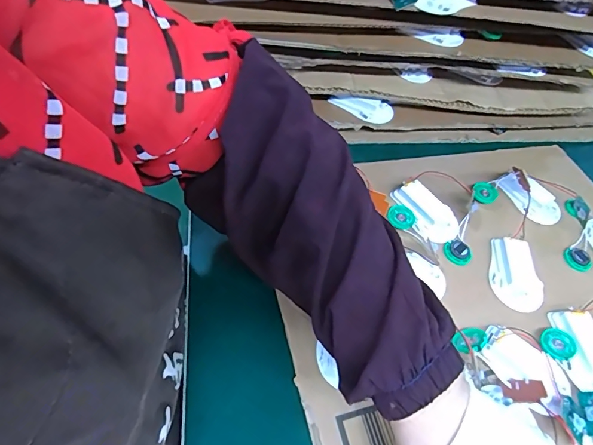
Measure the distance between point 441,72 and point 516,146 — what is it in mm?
146

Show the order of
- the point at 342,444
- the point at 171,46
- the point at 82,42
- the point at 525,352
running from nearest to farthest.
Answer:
the point at 82,42
the point at 171,46
the point at 342,444
the point at 525,352

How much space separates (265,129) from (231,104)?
2.4 centimetres

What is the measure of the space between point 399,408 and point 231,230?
14.7 cm

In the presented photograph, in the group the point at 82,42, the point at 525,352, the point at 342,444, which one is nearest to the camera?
the point at 82,42

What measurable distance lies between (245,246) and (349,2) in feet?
0.82

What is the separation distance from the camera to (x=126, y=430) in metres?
0.20

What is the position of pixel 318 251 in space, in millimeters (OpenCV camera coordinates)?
(14, 17, 238)

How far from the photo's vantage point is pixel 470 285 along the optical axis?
38.6 cm

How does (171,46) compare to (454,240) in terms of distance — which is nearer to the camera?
(171,46)

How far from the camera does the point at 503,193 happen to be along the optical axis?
1.507ft

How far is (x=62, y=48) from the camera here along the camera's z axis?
0.19m

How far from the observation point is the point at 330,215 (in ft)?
0.78

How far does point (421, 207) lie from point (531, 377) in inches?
7.14

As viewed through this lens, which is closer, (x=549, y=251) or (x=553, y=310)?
(x=553, y=310)

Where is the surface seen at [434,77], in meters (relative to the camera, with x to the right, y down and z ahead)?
(0.178, -0.186, 0.505)

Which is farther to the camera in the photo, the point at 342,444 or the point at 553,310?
the point at 553,310

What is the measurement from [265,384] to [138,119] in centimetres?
21.2

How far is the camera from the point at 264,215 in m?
0.26

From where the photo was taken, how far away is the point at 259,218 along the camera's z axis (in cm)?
25.8

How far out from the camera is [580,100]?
49.0 centimetres

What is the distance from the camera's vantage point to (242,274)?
0.37m

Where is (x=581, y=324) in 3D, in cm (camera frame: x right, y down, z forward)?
(25.5, 9.2, 34.9)
